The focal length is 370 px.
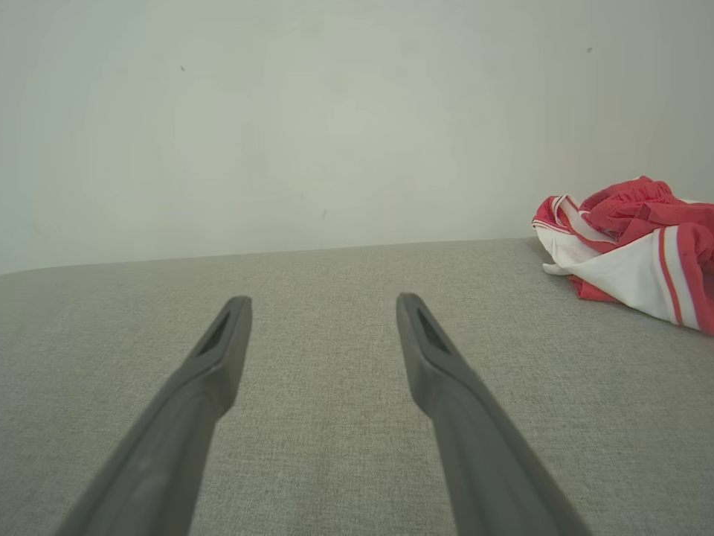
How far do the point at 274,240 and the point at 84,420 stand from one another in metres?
0.472

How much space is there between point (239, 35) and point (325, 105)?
0.158 meters

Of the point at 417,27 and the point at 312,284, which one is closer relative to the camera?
the point at 312,284

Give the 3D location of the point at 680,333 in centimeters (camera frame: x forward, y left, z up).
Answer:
(26.6, -23.7, -4.8)

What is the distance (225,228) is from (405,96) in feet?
1.247

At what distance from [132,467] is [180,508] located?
0.011 m

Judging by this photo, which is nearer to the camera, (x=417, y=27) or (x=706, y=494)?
(x=706, y=494)

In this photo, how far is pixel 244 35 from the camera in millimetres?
549

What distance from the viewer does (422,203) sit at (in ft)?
2.060

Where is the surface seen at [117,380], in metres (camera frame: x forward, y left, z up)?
(0.259, 0.183, -0.085)

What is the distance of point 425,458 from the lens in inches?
7.58

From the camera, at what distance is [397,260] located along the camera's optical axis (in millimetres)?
423

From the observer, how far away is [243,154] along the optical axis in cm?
61.7

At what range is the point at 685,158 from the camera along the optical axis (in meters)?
0.571

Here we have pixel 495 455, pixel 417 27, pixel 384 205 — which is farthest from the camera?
pixel 384 205

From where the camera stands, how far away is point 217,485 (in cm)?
18.5

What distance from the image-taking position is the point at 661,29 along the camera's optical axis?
1.675 ft

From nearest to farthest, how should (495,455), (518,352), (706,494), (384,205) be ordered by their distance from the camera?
(495,455)
(706,494)
(518,352)
(384,205)

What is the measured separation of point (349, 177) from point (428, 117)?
15.0cm

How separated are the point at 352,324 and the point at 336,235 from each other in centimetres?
37.4

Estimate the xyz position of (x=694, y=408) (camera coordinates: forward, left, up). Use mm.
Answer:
(210, -200, -83)

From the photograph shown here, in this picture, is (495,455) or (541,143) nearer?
(495,455)

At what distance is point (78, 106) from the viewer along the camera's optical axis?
23.79 inches
